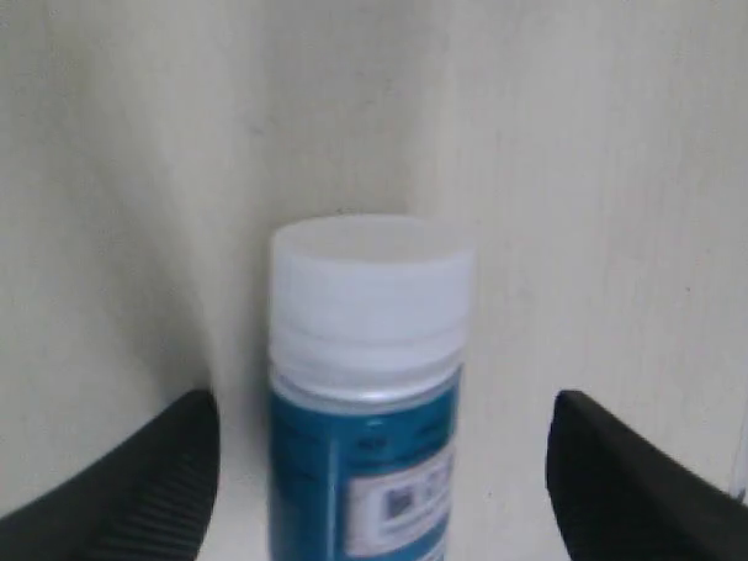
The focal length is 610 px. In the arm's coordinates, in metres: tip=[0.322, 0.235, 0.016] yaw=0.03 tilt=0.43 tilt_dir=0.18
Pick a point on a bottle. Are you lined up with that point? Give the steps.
Bottle: pixel (369, 395)
Where the gripper would land: (390, 430)
Offset right in the picture ≈ -0.010 m
Offset up in the picture ≈ 0.017 m
Picture right, in the arm's axes = (cos(yaw), sin(yaw)) = (cos(0.03), sin(0.03)) = (1.000, 0.030)
Picture up, in the arm's axes = (-sin(yaw), cos(yaw)) = (-0.030, 1.000)
Move = offset right × picture right + offset up × picture up = -0.010 × (1.000, 0.030) + 0.017 × (-0.030, 1.000) = (-0.011, 0.017) m
Target = tip + move = (0.322, 0.235) + (-0.011, 0.017) = (0.311, 0.252) m
Length of the move = √((-0.011)² + 0.017²) = 0.02025 m
Lined up (within 0.02 m)? 0.02025 ≥ 0.02, so no
